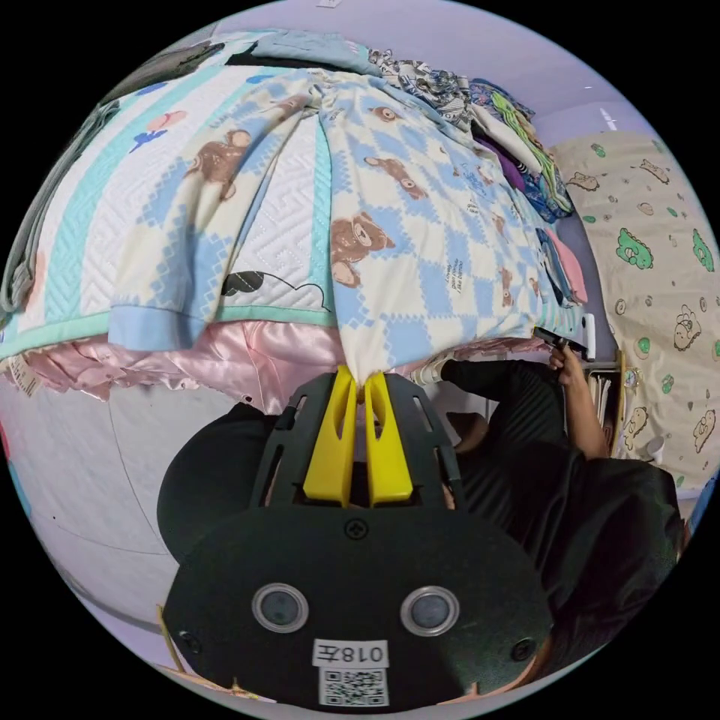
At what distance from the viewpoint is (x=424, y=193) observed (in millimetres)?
253

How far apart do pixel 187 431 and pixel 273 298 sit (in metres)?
0.777

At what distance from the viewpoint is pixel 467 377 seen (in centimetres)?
78.6

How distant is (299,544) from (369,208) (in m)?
0.281

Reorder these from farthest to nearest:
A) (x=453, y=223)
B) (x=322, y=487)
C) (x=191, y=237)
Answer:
(x=453, y=223) > (x=191, y=237) > (x=322, y=487)

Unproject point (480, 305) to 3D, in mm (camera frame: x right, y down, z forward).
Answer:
(214, -109, 339)

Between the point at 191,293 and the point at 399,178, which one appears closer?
the point at 191,293

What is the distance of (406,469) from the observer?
6.8 centimetres

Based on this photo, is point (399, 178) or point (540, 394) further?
point (540, 394)

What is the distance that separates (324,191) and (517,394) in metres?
0.649

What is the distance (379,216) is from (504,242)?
1.336 ft

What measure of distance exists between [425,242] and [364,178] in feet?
0.378

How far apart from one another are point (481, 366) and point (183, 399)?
1.144 m

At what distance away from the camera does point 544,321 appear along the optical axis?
0.608 meters

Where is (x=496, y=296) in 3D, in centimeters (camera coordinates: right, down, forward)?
(27.6, -14.2, 36.8)

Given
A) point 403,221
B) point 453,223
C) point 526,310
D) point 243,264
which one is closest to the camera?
point 243,264

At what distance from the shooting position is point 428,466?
0.068 metres

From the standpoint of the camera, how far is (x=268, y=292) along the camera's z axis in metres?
0.190

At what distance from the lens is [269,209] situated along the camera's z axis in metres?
0.160

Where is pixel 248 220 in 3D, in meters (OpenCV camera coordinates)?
(-0.104, -0.133, 0.149)

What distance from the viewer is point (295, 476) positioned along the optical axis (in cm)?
6.4

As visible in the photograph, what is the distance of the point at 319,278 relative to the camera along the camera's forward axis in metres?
0.207
